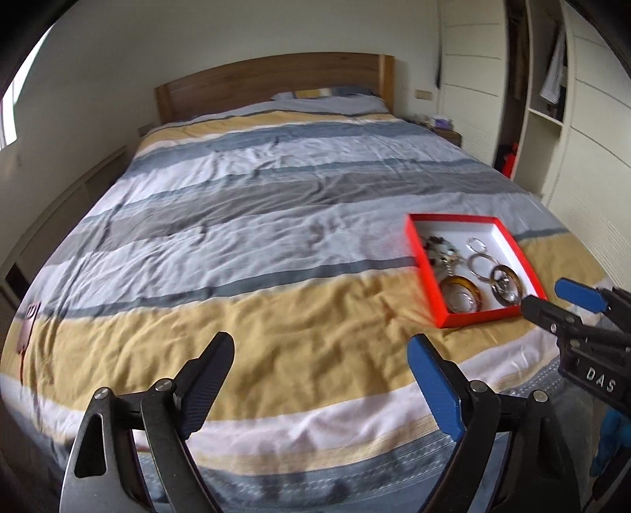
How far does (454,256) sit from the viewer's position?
36.8cm

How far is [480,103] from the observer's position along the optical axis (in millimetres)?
1157

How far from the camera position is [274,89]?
1.40 metres

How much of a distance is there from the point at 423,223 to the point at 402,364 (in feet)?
0.85

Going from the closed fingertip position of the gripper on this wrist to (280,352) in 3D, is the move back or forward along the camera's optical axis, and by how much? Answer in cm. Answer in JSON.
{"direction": "forward", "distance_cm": 12.4}

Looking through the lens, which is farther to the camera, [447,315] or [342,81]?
[342,81]

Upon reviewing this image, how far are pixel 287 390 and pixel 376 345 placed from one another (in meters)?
0.11

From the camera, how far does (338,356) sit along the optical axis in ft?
0.82

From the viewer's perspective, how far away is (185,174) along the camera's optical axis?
2.331 ft

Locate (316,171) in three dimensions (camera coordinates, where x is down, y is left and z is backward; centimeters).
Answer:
(-26.9, 1.2, -63.6)

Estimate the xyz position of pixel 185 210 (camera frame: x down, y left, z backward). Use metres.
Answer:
(-0.143, 0.330, -0.517)

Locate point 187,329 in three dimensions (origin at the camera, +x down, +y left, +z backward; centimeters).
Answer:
(8.2, 17.9, -28.4)

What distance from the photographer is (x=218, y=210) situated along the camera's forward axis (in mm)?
497

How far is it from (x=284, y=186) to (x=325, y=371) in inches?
18.20

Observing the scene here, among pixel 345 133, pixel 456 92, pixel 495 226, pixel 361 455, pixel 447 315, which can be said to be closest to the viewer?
pixel 361 455

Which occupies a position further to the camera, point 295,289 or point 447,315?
point 295,289

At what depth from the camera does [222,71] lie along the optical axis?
48.18 inches

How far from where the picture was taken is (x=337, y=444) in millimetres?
180

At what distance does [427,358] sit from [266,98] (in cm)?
191.5

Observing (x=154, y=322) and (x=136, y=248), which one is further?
(x=136, y=248)

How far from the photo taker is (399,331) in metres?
0.28

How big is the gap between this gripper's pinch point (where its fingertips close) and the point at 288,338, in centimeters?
15.2

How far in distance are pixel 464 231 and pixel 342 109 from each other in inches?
52.78

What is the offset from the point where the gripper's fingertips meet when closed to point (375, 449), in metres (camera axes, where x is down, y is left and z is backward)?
(0.129, -0.050, -0.041)

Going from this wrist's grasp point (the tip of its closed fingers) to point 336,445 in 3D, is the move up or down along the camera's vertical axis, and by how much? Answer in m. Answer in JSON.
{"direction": "down", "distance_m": 0.126}

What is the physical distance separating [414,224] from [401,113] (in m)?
1.88

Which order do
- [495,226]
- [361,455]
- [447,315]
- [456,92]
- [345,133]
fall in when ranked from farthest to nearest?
[456,92] > [345,133] > [495,226] > [447,315] > [361,455]
